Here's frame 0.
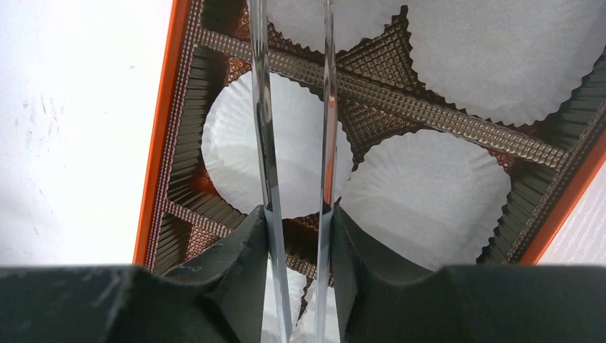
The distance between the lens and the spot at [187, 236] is 24 cm.
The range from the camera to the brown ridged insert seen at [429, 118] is 14 cm.
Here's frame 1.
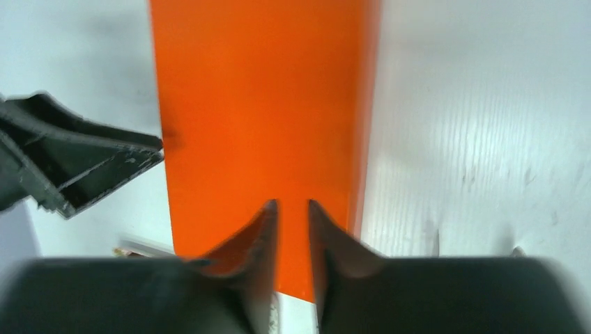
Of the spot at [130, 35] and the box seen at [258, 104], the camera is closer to the box seen at [258, 104].
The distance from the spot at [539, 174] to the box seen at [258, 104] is 24 cm.
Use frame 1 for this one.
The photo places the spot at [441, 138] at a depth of 26 cm.
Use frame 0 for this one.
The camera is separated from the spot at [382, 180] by 19 cm.
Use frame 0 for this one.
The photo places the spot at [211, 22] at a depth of 16 cm.
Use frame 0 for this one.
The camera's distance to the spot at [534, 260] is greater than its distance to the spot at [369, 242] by 4 cm.
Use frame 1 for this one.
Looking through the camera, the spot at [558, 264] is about 25 cm away.
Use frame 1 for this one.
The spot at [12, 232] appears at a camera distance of 62 cm.
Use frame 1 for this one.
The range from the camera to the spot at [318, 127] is 23 cm.
